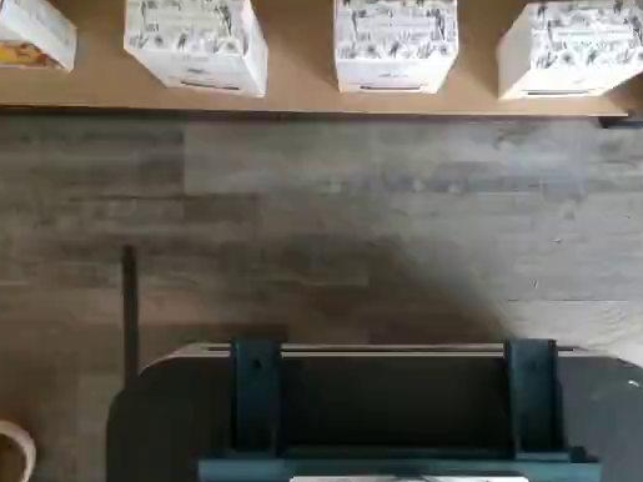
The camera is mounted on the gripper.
Based on this photo, what's the distance between the surface at (60, 400) and the surface at (618, 106) (inches)? Answer in a sentence.
The surface at (60, 400) and the surface at (618, 106) are 31.7 in apart.

How far is the surface at (567, 393) from the surface at (112, 383) (inches)? Answer in a sentence.
The direct distance between the surface at (567, 393) and the surface at (112, 383) works out to 24.1 in.

how far away is the surface at (21, 363) from the camera in this shot
(in inches) Answer in a sentence.
Measured from the camera, the surface at (21, 363) is 40.0 in away.

